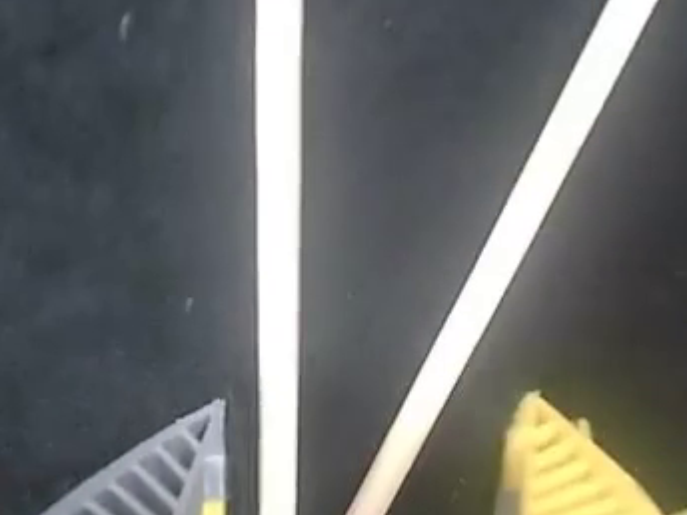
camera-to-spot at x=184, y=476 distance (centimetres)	10.9
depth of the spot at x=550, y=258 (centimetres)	13.5
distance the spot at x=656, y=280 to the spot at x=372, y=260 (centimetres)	4.3
